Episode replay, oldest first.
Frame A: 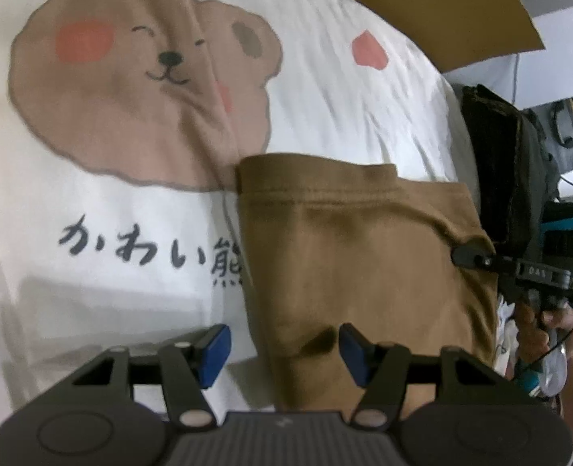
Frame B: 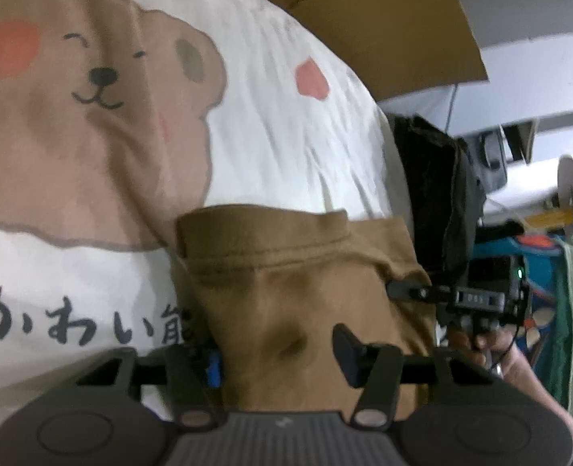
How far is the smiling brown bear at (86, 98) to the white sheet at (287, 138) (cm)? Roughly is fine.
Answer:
~16 cm
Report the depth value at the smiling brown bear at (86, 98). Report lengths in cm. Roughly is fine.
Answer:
~11 cm
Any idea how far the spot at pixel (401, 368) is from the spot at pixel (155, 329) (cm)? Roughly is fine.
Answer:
~10 cm
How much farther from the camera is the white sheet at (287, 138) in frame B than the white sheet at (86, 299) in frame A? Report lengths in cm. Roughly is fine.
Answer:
13 cm
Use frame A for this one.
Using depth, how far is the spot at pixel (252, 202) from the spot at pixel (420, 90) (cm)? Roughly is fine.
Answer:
~32 cm
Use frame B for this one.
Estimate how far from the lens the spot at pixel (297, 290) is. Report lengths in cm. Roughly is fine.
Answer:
~17 cm
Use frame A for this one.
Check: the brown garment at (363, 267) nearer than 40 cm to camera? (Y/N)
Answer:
Y
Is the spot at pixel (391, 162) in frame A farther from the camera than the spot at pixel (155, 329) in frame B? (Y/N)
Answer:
Y
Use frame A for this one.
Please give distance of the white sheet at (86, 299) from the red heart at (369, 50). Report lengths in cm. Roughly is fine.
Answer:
~36 cm
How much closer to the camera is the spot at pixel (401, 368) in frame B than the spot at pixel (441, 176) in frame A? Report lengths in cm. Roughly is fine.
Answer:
24 cm
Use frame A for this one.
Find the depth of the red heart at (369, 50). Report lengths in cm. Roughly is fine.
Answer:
~29 cm
